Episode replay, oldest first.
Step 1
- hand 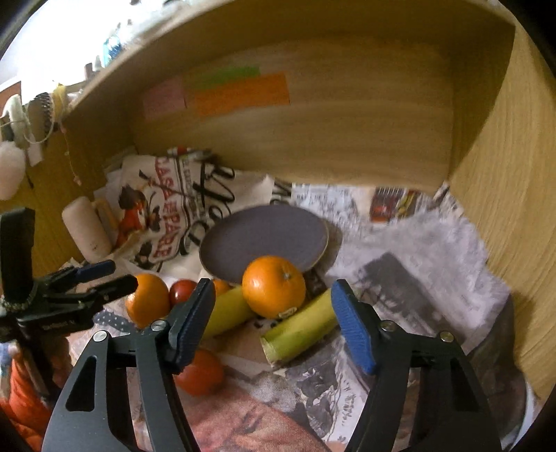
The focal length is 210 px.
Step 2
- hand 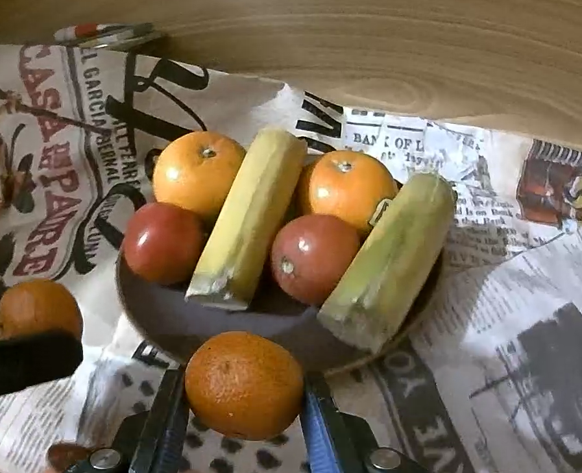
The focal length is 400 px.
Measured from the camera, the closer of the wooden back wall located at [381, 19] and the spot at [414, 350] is the spot at [414, 350].
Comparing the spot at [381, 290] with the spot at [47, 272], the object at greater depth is the spot at [47, 272].
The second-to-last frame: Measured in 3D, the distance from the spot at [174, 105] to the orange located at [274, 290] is 46.9 cm.
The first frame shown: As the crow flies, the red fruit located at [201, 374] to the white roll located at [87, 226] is 41.4 cm.
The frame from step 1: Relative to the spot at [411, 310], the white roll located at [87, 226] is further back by 14.6 cm.
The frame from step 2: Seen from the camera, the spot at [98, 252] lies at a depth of 26.9 cm.
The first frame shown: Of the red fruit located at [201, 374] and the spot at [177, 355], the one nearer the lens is the spot at [177, 355].
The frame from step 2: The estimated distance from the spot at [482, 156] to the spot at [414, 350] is 20.3 cm.
